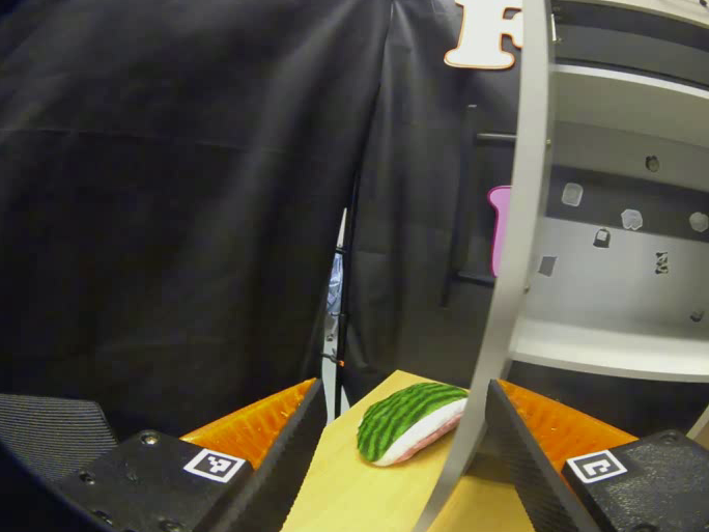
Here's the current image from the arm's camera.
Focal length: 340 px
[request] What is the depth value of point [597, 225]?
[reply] 50.5 centimeters
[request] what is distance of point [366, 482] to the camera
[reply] 44.7 centimeters
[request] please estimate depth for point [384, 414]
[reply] 55.3 centimeters
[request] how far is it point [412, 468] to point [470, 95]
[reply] 90.9 centimeters
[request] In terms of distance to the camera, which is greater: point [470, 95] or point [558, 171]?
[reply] point [470, 95]
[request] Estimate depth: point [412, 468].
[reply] 48.1 centimeters
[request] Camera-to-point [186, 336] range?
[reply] 50.9 centimeters
